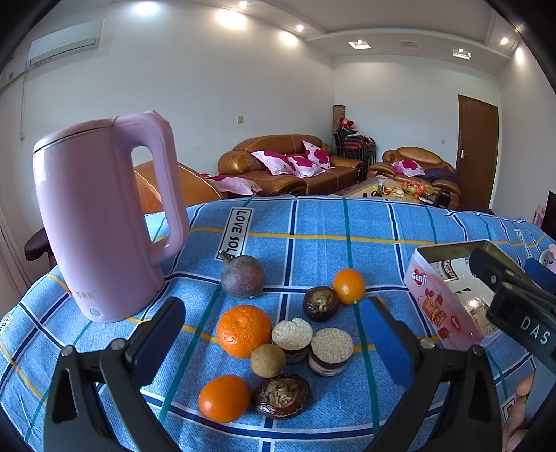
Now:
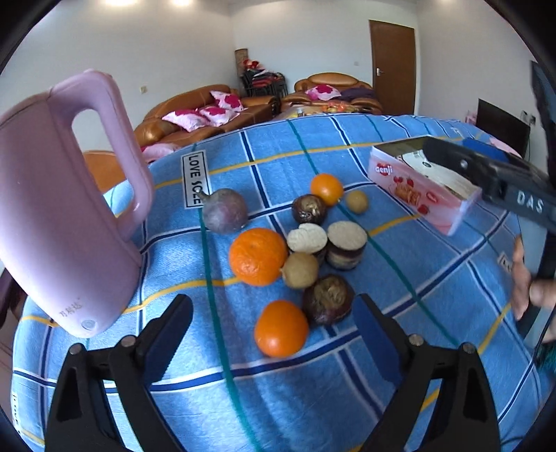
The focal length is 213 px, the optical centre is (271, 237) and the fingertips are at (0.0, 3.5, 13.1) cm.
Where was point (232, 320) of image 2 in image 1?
[198, 371]
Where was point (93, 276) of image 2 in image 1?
[112, 282]
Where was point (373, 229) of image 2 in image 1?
[374, 344]
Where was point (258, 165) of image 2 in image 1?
[296, 240]
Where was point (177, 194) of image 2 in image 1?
[213, 243]
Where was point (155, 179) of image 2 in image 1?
[202, 220]
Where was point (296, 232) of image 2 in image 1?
[286, 324]
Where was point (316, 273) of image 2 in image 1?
[277, 370]
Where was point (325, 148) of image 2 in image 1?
[370, 239]
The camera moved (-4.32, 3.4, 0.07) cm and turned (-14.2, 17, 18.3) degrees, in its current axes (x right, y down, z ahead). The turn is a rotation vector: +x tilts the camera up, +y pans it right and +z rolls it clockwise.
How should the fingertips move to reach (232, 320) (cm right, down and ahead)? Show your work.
Match in image 1: (198, 371)
Lens distortion: significant, but it mostly cancels in the depth
With the camera's turn undone = (198, 371) rotated by (14.2, -17, -18.3) degrees = (174, 342)
Shift in x = 174 - 232 = -58 px
Pixels from centre = 174 - 271 = -97 px
Depth = (focal length × move right - pixels from centre × move ahead) / shift = (213 × (-4.32) - (-97) × 0.07) / (-58) = (-920.16 - (-6.79)) / (-58) = -913.37 / (-58) = 15.7 cm
Right of the camera ≈ -3.1 cm
Down from the camera ≈ 6.5 cm
From the fingertips = (right, down, depth) - fingertips = (-3.1, 6.5, 15.7) - (0.0, 3.5, 13.1) = (-3.1, 3.0, 2.6) cm
Would closing now pinch that exact spot? no
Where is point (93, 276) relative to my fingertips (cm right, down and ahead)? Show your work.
Match in image 1: (112, 282)
Lens distortion: too large to triangulate
Depth ≈ 13.3 cm
Right of the camera ≈ -15.4 cm
Down from the camera ≈ 3.4 cm
From the fingertips = (right, down, depth) - fingertips = (-15.4, 3.4, 13.3) - (0.0, 3.5, 13.1) = (-15.4, -0.1, 0.2) cm
Would closing now pinch that exact spot? no
